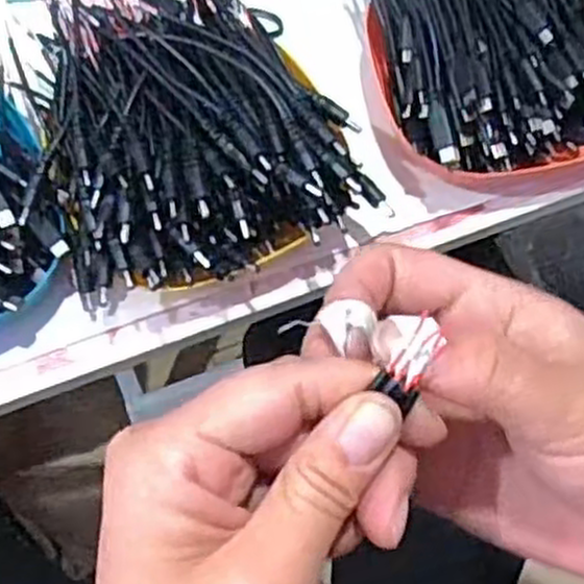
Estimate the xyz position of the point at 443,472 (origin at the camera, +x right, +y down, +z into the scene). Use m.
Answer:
(0.051, 0.060, 0.279)

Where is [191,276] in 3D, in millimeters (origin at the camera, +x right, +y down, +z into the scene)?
(-45, -7, 376)

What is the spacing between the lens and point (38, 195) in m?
0.38

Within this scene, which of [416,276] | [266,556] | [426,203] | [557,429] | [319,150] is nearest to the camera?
[266,556]

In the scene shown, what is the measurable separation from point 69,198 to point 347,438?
221mm

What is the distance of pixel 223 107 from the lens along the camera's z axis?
376mm

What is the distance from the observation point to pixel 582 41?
0.41 m

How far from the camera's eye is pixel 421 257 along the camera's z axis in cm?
25.5

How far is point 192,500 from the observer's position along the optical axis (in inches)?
8.01

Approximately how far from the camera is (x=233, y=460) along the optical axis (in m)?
0.21

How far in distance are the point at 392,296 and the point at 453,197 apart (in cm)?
19.1

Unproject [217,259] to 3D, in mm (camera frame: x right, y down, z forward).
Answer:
(-34, -15, 380)

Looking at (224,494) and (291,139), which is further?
(291,139)

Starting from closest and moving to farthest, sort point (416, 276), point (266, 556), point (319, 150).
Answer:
point (266, 556)
point (416, 276)
point (319, 150)

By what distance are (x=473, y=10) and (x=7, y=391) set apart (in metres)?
0.29

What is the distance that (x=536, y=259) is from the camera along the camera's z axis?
70.8cm

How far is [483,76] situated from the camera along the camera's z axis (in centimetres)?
38.1

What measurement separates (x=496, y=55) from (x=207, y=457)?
0.871 ft

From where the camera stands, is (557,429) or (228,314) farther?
(228,314)

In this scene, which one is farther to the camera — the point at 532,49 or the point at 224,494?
the point at 532,49

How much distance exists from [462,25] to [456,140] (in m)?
0.06

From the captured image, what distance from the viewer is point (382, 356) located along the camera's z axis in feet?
0.72

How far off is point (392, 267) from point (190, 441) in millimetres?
86
